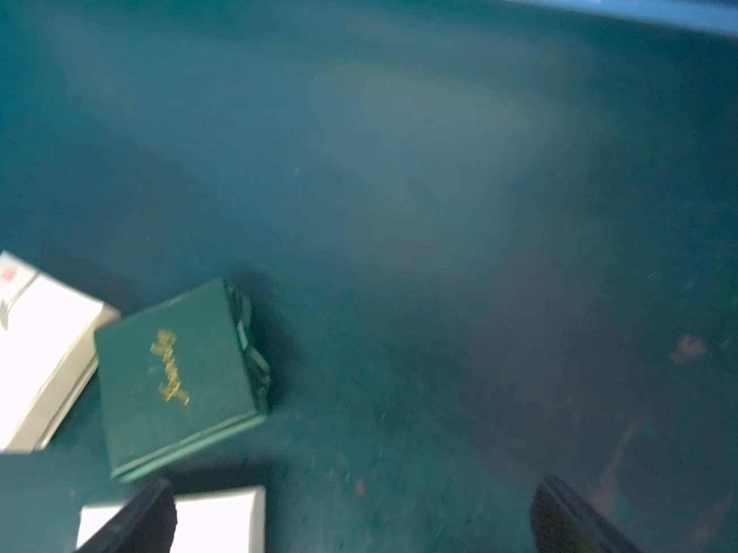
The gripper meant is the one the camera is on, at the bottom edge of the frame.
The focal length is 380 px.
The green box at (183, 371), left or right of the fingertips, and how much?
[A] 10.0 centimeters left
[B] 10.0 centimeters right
[A] 10.0 centimeters left
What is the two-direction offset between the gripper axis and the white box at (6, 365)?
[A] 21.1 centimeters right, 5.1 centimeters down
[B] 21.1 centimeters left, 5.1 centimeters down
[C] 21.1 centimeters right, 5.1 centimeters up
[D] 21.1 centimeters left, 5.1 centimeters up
[B] 21.1 centimeters left, 5.1 centimeters down
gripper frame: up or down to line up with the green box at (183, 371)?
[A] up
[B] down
[B] down
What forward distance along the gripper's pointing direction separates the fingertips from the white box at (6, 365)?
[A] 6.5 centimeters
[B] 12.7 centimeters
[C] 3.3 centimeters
[B] 12.7 centimeters
